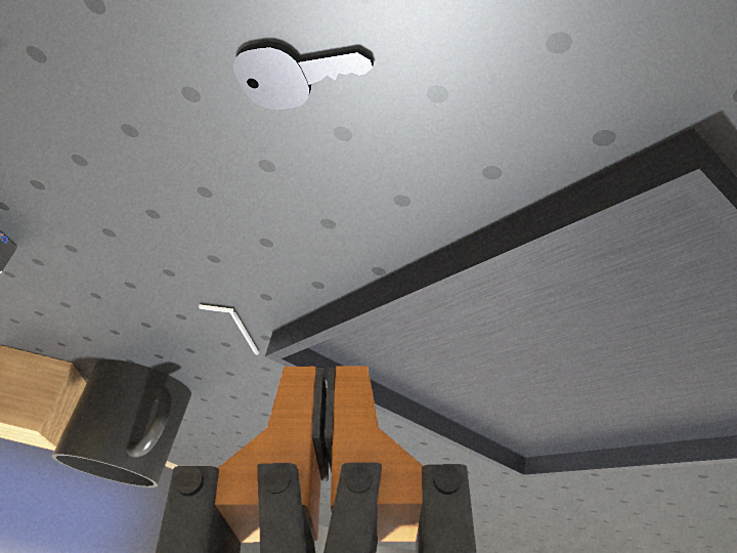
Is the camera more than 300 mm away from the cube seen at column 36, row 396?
Yes.
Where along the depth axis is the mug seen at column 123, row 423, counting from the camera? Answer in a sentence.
I'd estimate 433 mm.
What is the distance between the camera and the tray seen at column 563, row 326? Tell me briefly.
Looks like 277 mm.
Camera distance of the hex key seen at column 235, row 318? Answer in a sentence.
The camera is 343 mm from the hex key seen at column 235, row 318.
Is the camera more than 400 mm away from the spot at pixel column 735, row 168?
No.
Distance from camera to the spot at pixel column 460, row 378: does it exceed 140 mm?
Yes.
